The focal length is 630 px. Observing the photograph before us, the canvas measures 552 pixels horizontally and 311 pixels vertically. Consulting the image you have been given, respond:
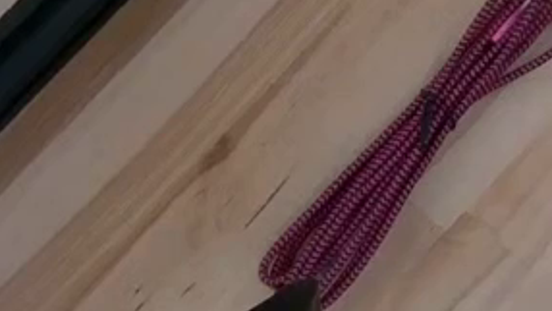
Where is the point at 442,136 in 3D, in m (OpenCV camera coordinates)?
(0.067, -0.008, 0.244)

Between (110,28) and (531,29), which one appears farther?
(110,28)

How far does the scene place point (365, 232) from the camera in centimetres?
24.6

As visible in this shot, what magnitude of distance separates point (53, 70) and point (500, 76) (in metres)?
0.176

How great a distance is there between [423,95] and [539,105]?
5.1cm

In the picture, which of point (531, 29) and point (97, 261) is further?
point (97, 261)

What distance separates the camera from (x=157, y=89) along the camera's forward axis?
0.264 m

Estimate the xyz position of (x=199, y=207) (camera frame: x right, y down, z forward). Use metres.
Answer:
(-0.029, 0.021, 0.262)

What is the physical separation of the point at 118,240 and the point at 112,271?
13 millimetres

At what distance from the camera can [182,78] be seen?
0.864 feet

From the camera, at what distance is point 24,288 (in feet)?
0.876

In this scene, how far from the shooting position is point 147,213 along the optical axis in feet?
0.864

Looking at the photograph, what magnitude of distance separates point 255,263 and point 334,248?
1.33 inches

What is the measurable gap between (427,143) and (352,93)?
3.8cm

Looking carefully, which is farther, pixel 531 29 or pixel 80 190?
pixel 80 190

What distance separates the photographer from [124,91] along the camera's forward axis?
10.45 inches

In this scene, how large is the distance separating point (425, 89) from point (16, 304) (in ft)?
0.602

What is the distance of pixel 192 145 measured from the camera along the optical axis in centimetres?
26.2

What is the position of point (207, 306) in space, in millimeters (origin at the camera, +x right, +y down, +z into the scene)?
(-27, 61, 260)

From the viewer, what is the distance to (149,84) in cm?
26.5

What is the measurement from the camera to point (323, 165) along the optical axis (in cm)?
25.7
